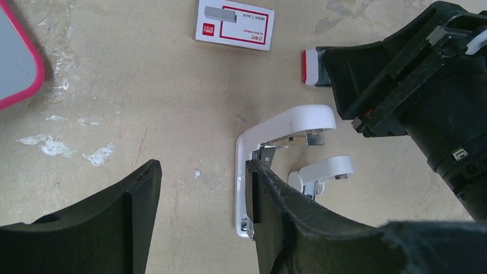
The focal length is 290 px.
1. Is the red-and-white box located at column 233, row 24 further left than the gripper is?
No
2. How much more forward travel do the fingers need to be level with the red-and-white box? Use millimeters. Tell me briefly.
142 mm ahead.
